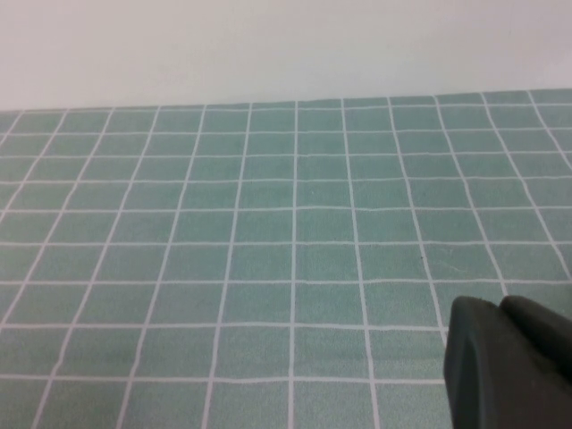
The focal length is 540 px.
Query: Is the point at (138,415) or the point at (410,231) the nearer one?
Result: Looks like the point at (138,415).
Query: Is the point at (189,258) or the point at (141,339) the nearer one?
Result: Looks like the point at (141,339).
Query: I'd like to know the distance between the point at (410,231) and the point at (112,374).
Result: The distance is about 0.242 metres.
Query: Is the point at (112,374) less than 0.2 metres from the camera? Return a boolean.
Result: false
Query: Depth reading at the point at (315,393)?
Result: I'd say 0.327 metres.
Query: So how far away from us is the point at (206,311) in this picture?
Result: Depth: 0.375 metres.
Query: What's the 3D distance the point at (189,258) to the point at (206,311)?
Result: Roughly 0.055 metres in a straight line.
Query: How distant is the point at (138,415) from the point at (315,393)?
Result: Straight line: 0.104 metres.
